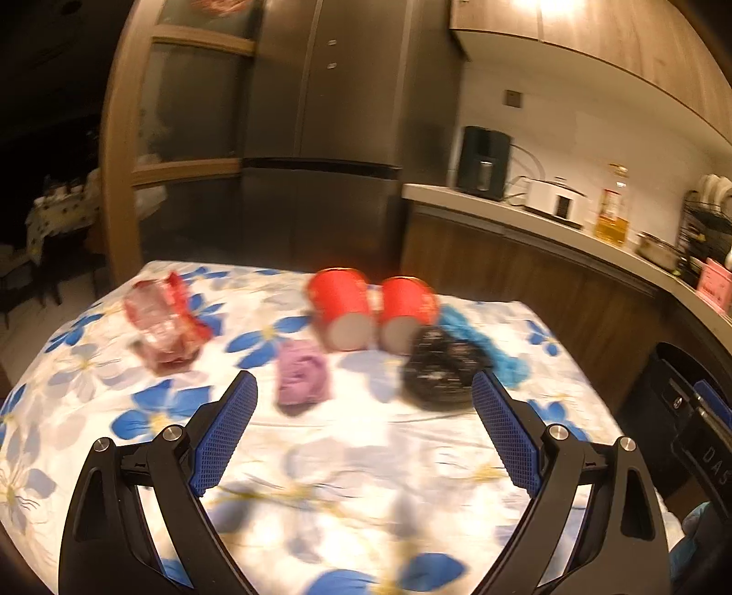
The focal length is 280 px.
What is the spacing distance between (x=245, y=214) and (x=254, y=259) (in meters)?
0.205

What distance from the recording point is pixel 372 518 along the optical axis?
0.141 metres

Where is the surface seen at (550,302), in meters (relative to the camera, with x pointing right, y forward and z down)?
(0.589, 0.756, 0.010)

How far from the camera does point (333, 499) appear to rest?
0.495ft

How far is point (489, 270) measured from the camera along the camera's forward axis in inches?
32.84

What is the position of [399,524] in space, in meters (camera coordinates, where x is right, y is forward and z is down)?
(0.023, 0.138, 0.144)

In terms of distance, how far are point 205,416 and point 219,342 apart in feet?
0.736

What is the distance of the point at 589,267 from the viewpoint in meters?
0.654

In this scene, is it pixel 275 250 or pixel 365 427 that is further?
pixel 275 250

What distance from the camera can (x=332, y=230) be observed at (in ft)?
3.015

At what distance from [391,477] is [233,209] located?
4.351ft

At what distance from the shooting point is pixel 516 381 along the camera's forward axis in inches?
10.52

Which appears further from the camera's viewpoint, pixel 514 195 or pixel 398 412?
pixel 514 195

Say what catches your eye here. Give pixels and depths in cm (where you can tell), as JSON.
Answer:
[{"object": "black crumpled bag", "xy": [439, 370], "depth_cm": 22.9}, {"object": "red-and-clear wrapper", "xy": [160, 320]}, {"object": "purple wad", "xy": [302, 373], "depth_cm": 20.5}, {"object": "blue crumpled glove", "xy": [476, 338]}, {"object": "blue-flowered cloth", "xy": [366, 457], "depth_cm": 18.5}]

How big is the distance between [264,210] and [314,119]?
0.427m

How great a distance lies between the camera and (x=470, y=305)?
19.13 inches

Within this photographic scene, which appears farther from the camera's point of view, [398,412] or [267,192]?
[267,192]

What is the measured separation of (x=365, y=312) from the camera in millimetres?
282
